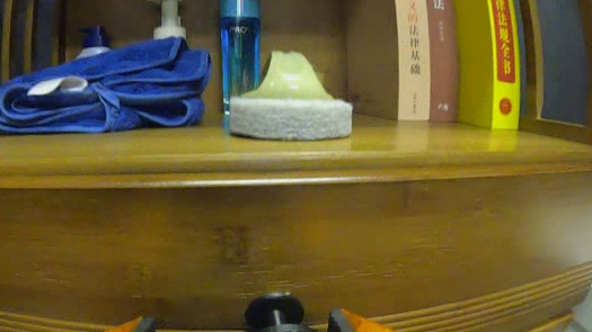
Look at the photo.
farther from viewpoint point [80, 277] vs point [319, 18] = point [319, 18]
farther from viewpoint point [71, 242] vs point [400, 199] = point [400, 199]
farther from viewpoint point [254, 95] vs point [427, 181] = point [254, 95]
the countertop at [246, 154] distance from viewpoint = 16.6 cm
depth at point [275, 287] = 16.6 cm
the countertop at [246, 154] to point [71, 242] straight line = 9.5 cm
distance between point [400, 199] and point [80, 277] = 16.0 cm
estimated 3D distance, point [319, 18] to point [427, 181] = 42.5 cm
